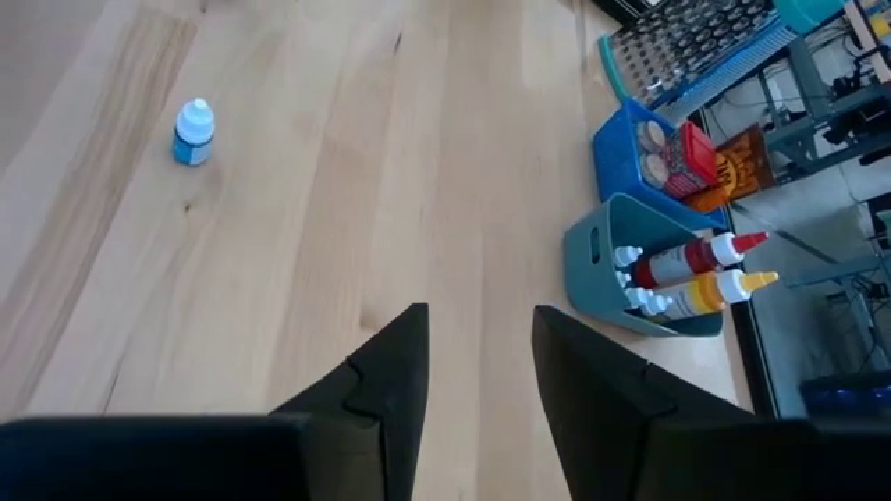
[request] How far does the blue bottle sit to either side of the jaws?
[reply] 0.142m left
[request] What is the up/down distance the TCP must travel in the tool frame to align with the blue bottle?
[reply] 0.030m up
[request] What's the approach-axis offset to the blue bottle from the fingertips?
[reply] around 0.145m
